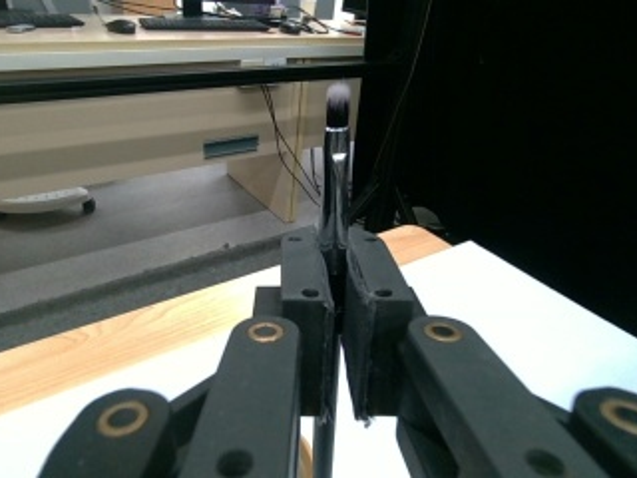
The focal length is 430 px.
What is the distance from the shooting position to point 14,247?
1.494 metres

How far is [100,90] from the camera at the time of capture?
89.2 centimetres

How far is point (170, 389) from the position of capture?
1.187 feet

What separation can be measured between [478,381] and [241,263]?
152.3cm

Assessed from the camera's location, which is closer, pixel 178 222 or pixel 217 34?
pixel 217 34

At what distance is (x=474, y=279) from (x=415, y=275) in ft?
0.247

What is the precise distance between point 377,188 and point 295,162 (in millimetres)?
347

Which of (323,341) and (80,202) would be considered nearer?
(323,341)

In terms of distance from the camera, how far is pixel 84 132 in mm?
1211

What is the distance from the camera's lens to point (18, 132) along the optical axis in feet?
3.644

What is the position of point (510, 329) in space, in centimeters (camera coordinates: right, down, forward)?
(20.5, 9.7, 47.9)

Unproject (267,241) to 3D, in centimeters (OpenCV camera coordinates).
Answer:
(-20.2, 1.2, 169.8)

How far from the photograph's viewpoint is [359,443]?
1.121 ft

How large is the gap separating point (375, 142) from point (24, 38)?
1.077 meters

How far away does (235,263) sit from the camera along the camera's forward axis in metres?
1.549

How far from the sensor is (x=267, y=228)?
5.860 ft

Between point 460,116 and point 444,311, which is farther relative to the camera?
point 460,116
